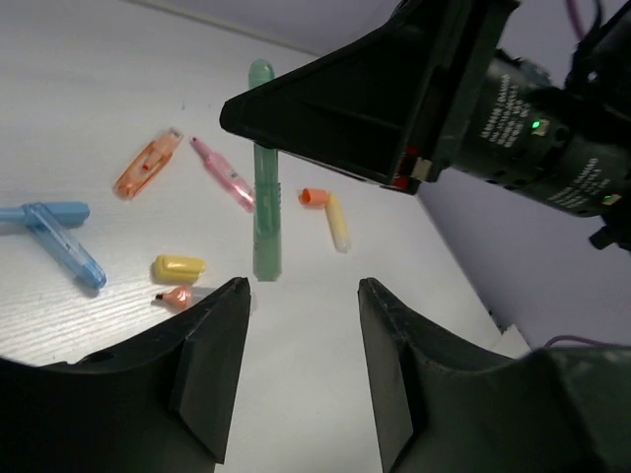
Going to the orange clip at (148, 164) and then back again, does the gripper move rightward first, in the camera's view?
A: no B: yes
A
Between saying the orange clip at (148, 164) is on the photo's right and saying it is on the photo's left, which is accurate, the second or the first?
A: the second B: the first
A
